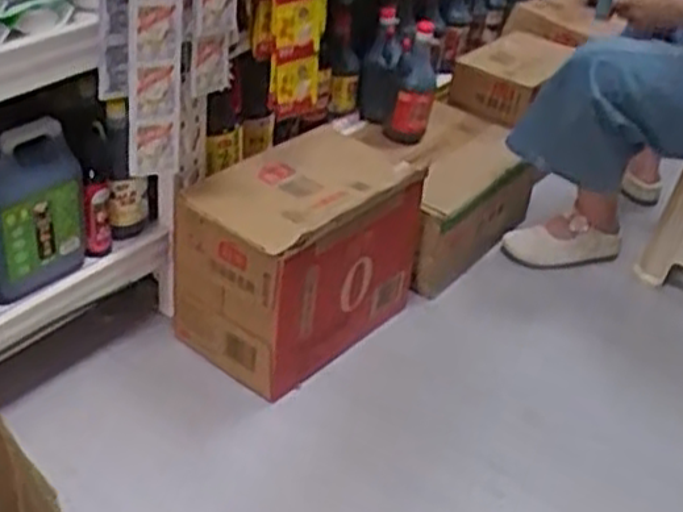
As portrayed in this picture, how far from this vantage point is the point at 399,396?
1363 millimetres

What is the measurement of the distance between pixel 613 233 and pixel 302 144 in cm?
56.4

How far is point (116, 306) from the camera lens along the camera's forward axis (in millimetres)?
1426

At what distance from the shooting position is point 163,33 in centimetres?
99.8

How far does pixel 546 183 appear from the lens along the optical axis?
1655 millimetres

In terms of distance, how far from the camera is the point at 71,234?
115.1 centimetres

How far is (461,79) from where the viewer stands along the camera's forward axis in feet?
5.587

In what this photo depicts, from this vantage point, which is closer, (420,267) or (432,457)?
(432,457)

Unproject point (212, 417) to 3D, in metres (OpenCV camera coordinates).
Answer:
(-0.186, 0.233, 1.283)

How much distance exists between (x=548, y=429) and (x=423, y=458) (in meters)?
0.211

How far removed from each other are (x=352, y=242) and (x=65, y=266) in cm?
40.2

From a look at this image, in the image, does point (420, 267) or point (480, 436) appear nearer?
point (480, 436)

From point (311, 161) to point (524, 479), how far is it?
56.0 cm

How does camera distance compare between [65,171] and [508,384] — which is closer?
[65,171]

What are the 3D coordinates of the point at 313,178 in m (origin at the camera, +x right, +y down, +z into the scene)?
(-0.042, -0.117, 1.343)

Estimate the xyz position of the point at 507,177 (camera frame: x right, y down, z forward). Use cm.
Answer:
(28.2, -13.5, 153.8)

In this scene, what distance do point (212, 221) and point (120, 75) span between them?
0.772ft

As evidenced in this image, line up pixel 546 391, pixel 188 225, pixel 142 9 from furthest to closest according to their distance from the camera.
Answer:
pixel 546 391, pixel 188 225, pixel 142 9

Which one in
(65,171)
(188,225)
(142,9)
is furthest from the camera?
(188,225)

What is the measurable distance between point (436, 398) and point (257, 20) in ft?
2.070

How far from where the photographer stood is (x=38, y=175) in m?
1.103

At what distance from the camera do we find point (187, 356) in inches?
54.34

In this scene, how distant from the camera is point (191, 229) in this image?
1.255m
